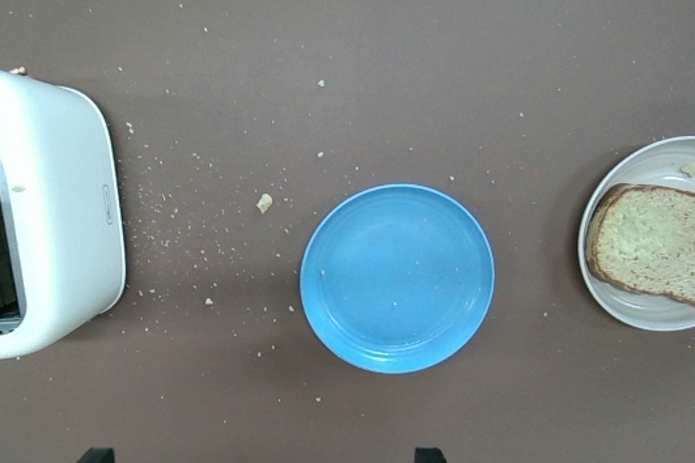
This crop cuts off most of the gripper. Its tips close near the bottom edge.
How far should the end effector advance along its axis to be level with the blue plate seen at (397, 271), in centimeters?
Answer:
37.1 cm.
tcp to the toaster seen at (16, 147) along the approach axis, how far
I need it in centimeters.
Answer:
20.7 cm.
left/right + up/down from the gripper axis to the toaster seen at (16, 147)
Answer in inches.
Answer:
Left by 7.5 in and up by 5.1 in.
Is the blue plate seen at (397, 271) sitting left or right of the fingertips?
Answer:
Right.
